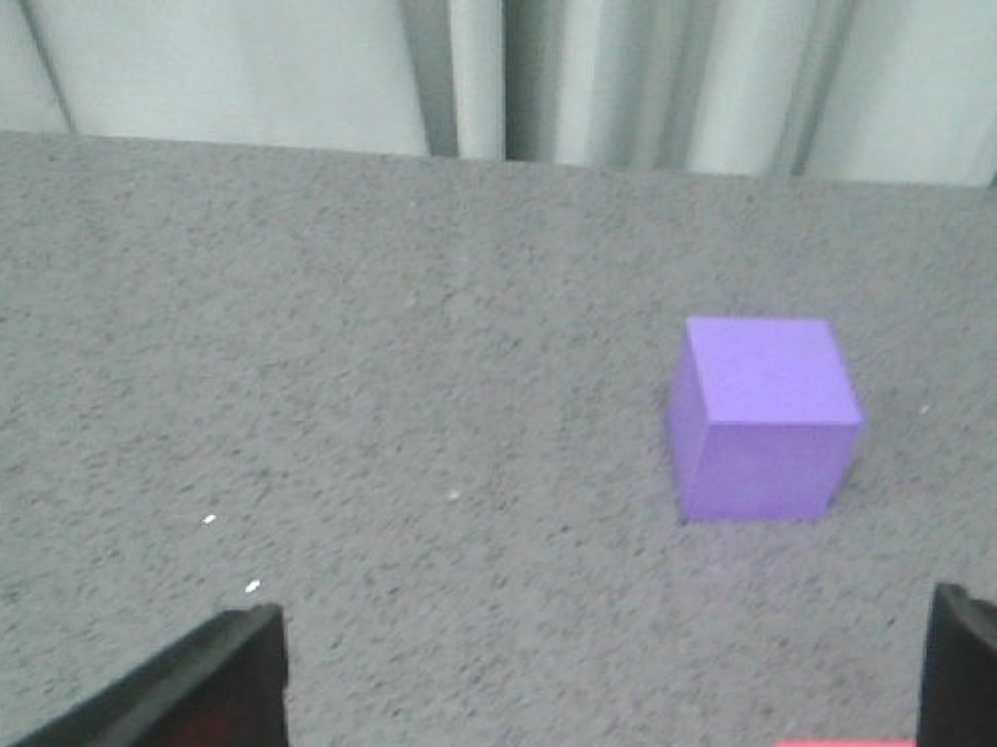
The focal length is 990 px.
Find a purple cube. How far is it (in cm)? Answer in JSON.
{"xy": [764, 411], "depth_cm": 37.4}
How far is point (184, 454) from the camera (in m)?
0.409
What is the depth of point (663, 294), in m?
0.512
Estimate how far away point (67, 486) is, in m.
0.392
